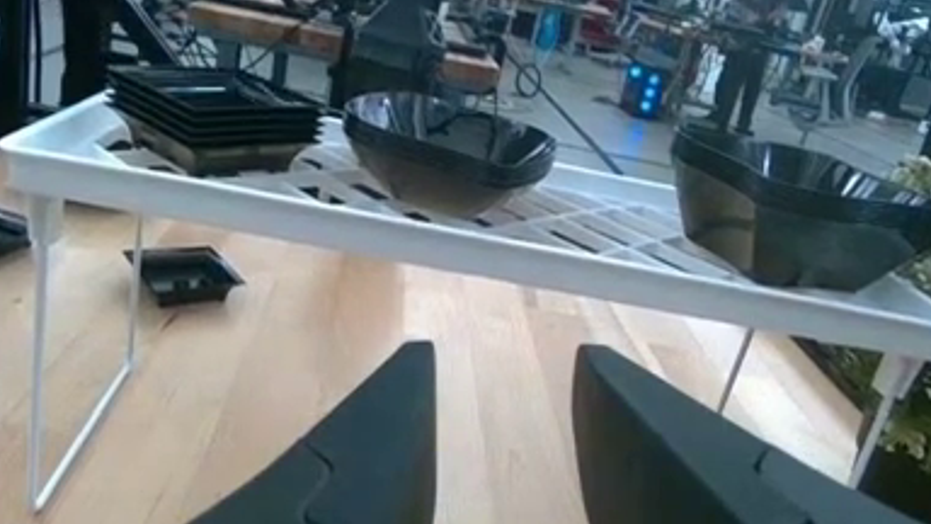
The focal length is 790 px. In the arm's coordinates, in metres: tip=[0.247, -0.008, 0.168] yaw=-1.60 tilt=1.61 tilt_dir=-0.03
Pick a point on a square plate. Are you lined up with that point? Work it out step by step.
Square plate: at (190, 275)
Going straight down, the gripper lands: below the picture
Offset right in the picture: about -0.136 m
Offset up in the picture: about 0.385 m
Picture right, in the arm's axes = (cos(yaw), sin(yaw)) = (cos(-1.60), sin(-1.60)) = (-0.029, -1.000)
Picture up, in the arm's axes = (-sin(yaw), cos(yaw)) = (1.000, -0.029)
Move = offset right * picture right + offset up * picture up = -0.136 * (-0.029, -1.000) + 0.385 * (1.000, -0.029) = (0.389, 0.125) m
Goal = tip + move = (0.247, -0.008) + (0.389, 0.125) = (0.636, 0.117) m
Length of the move = sqrt(0.389^2 + 0.125^2) = 0.409 m
Lined up (within 0.02 m)? 0.409 >= 0.02, so no
